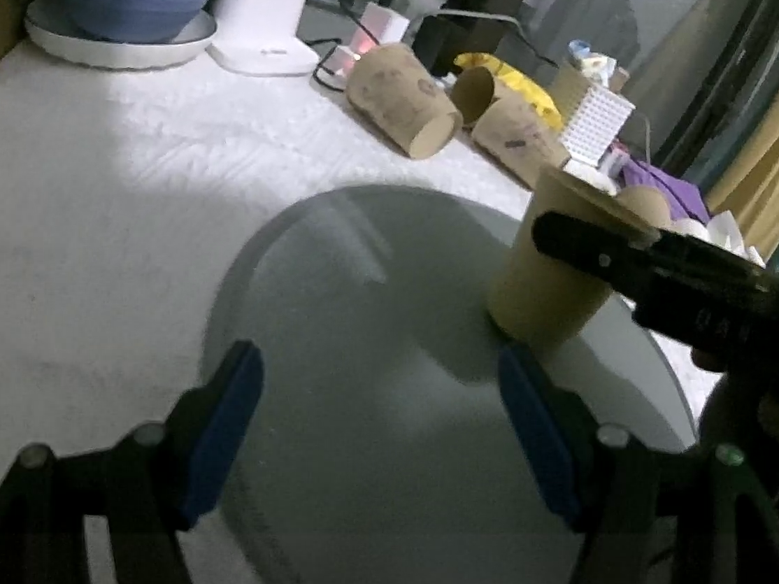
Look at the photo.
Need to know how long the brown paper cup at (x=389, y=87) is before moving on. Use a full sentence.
The longest visible dimension of the brown paper cup at (x=389, y=87) is 10.1 cm.
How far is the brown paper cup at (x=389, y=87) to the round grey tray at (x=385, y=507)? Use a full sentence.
The estimated distance from the round grey tray at (x=385, y=507) to the brown paper cup at (x=389, y=87) is 29.2 cm.
